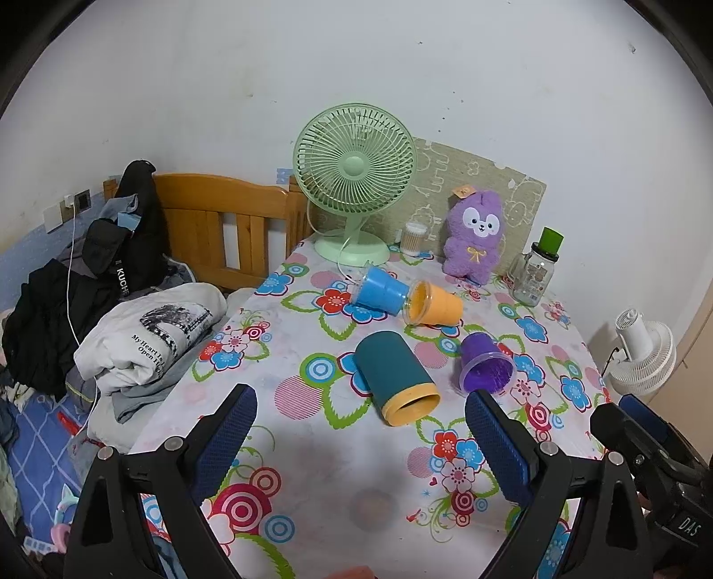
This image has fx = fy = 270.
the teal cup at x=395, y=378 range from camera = 28.2 centimetres
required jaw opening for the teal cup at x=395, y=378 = 6.6 centimetres
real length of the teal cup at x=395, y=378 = 12.0 centimetres
